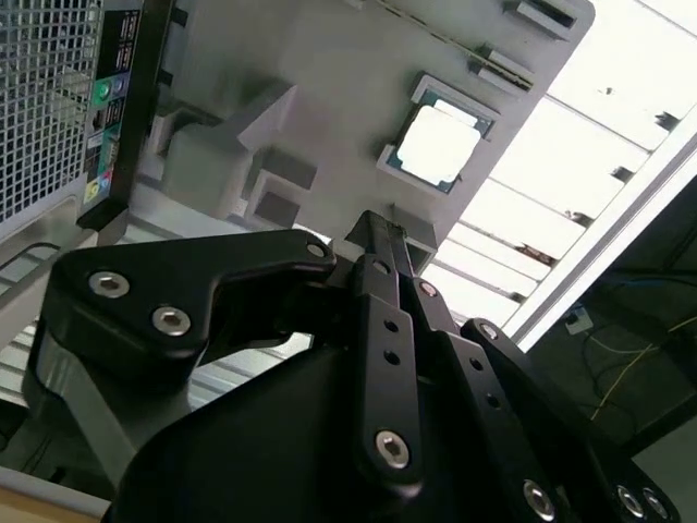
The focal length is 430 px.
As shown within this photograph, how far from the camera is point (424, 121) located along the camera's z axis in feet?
0.879

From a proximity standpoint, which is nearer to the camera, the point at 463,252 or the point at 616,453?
the point at 616,453

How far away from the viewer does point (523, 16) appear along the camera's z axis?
9.63 inches

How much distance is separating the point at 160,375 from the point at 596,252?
1.129 feet

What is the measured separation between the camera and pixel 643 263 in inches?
46.76

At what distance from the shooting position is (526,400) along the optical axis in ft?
0.324

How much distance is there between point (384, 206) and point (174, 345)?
0.260 meters

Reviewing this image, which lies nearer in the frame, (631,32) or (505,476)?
(505,476)

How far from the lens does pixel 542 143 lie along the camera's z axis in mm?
290

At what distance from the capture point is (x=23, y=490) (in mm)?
850

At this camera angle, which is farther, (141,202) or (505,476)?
(141,202)

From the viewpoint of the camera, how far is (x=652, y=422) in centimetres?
157.9

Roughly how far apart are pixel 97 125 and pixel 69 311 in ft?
0.779

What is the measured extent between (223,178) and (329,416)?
0.117 meters

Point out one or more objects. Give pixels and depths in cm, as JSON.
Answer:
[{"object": "cpu", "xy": [441, 145], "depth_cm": 27.4}]

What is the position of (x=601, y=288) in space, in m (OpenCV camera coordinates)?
(0.748, 0.085, 1.255)

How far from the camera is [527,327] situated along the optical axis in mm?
371

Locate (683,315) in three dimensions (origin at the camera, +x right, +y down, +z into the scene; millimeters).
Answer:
(1024, 171, 1296)
